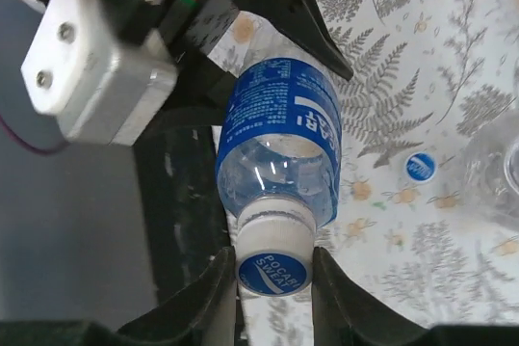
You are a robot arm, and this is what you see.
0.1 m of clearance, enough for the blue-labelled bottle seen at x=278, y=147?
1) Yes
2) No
1) Yes
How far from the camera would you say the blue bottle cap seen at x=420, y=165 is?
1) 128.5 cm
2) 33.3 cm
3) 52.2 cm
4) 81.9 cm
2) 33.3 cm
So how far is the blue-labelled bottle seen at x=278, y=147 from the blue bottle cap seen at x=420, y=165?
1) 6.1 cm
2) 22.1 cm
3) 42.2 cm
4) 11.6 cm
2) 22.1 cm
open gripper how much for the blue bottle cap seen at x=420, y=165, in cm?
2.6 cm
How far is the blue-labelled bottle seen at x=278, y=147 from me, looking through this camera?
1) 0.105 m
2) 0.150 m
2) 0.150 m
